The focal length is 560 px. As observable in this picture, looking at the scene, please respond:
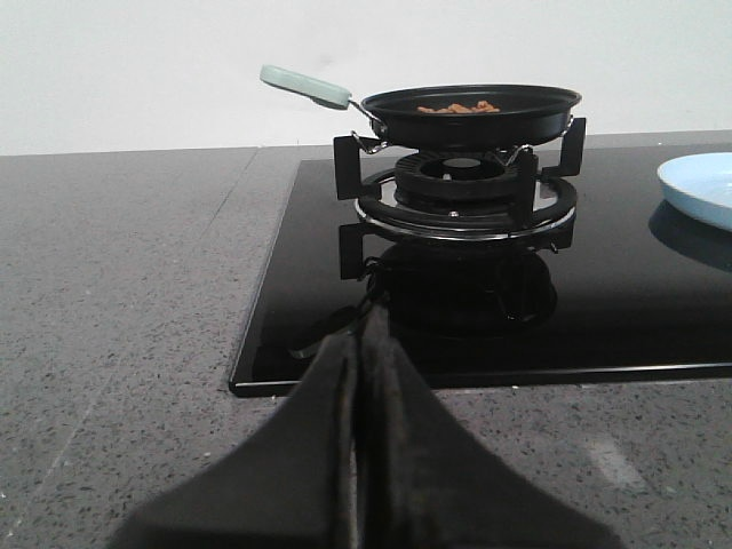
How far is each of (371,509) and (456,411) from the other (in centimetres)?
15.6

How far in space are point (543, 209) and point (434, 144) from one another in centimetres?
10.4

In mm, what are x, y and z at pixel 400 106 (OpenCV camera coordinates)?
(30, -124, 491)

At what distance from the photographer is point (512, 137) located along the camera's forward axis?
36.8 centimetres

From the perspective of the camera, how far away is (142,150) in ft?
2.34

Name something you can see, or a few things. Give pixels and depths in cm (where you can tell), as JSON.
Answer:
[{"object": "black frying pan", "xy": [469, 112]}, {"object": "pale green handle", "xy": [304, 84], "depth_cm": 38.0}]

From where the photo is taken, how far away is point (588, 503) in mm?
190

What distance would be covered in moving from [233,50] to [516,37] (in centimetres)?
33.7

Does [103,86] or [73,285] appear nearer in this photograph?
[73,285]

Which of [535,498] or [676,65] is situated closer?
[535,498]

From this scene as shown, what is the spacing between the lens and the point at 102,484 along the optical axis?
0.20 m

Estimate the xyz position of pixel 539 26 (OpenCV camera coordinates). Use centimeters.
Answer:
(20.5, -26.4, 67.1)

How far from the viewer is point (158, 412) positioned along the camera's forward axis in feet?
0.79

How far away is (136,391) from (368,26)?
0.54 meters

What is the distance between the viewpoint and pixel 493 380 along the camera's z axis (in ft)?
0.82

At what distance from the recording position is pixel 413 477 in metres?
0.07

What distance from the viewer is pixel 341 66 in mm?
682

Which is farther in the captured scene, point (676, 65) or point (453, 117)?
point (676, 65)
